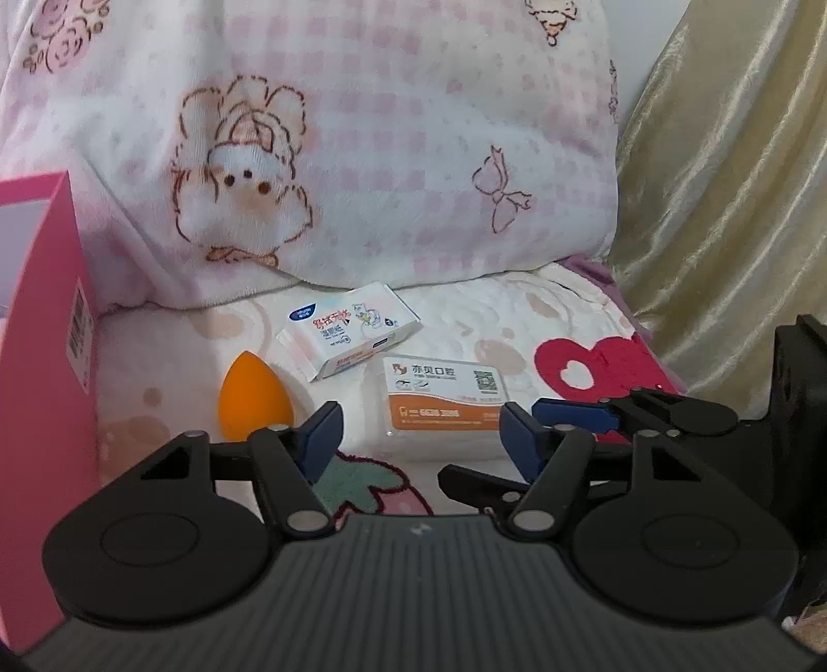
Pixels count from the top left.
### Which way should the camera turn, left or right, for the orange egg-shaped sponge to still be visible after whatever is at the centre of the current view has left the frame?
left

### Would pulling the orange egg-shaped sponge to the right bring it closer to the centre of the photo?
yes

